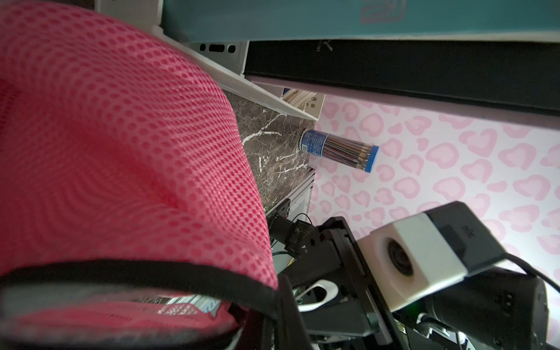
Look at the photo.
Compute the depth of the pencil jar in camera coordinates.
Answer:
Roughly 50.5 cm
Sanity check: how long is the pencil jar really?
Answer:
Roughly 20.1 cm
